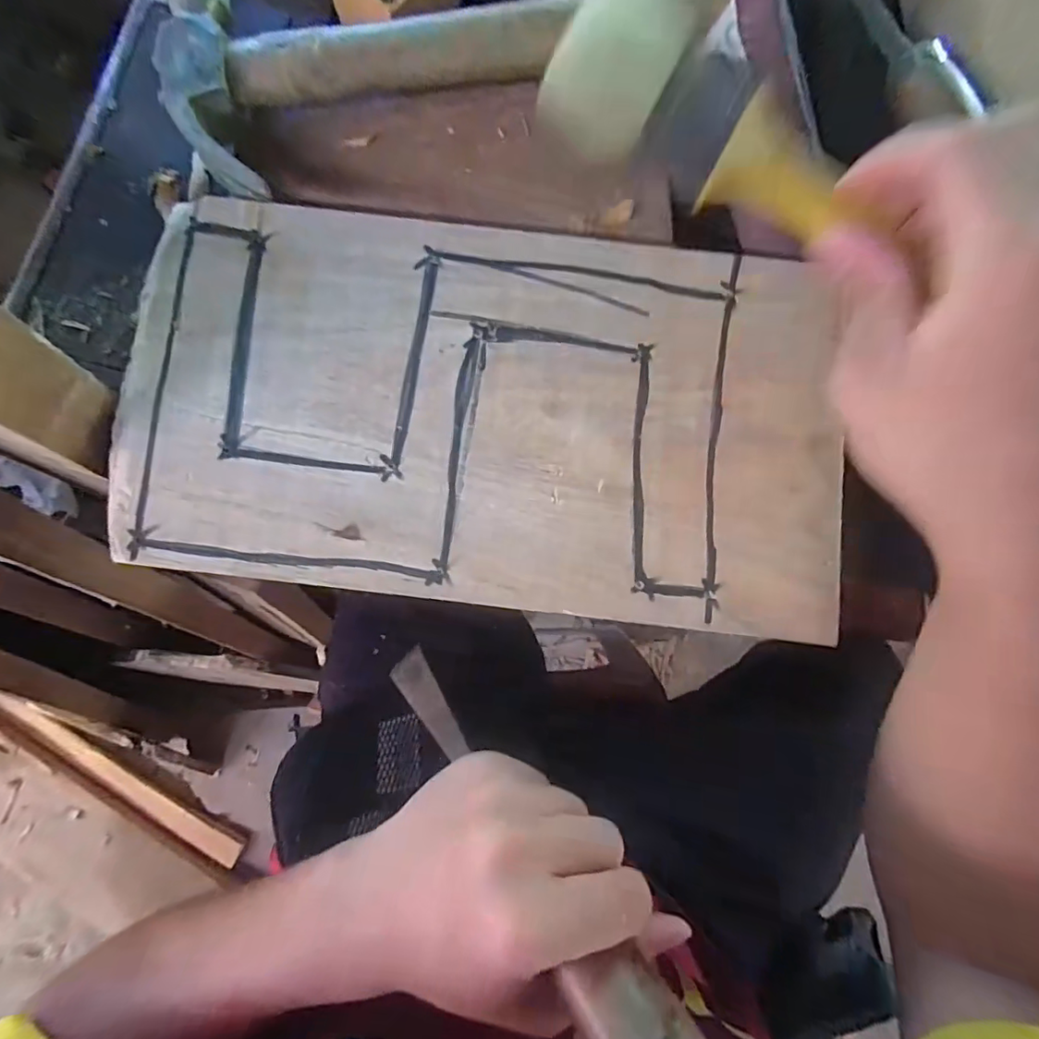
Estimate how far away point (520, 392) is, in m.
0.239
